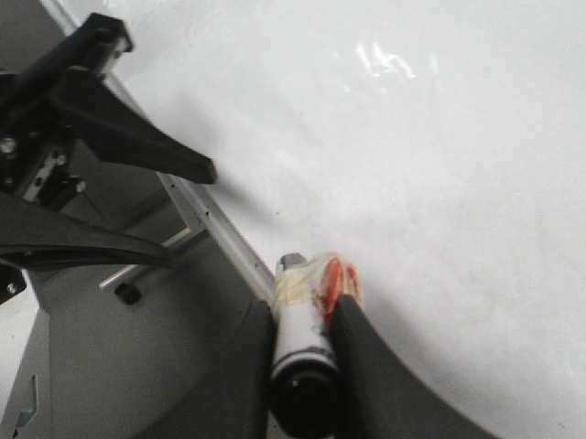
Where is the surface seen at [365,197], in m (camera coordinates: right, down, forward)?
(0.037, -0.007, 0.242)

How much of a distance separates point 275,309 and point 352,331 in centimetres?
2.1

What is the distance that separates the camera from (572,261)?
180mm

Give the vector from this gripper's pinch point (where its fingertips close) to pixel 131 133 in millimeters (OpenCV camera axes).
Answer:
(-71, -64, 74)

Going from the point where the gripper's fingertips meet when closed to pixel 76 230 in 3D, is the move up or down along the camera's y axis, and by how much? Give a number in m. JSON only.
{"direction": "up", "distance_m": 0.024}

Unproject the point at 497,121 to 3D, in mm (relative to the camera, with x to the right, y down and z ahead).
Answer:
(87, -39, 196)

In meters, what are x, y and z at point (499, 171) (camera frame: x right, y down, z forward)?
(0.088, -0.017, 0.196)

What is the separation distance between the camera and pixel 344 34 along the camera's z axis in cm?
24.8

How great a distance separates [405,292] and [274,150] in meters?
0.122

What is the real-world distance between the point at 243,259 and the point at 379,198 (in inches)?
4.58

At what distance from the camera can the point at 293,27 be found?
273 mm

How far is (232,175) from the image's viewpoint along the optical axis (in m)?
0.318

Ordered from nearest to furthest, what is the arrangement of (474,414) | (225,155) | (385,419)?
(385,419)
(474,414)
(225,155)

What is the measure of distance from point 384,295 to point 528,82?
121mm

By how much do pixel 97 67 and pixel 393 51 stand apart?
0.151 meters

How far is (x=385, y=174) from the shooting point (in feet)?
0.768

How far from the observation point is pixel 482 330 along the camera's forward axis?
0.205 m

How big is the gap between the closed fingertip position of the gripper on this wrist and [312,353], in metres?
0.030

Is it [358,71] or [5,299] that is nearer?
[358,71]

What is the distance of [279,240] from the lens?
0.947ft

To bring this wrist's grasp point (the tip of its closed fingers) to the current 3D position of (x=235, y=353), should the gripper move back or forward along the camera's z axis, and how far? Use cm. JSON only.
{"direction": "back", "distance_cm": 3.2}

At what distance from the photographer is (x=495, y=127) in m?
0.197

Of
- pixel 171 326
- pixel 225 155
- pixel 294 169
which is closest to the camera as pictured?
pixel 294 169

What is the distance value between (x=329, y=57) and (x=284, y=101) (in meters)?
0.040

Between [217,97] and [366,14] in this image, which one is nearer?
[366,14]

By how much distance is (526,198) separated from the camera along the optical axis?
0.622 feet

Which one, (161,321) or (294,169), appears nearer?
(294,169)
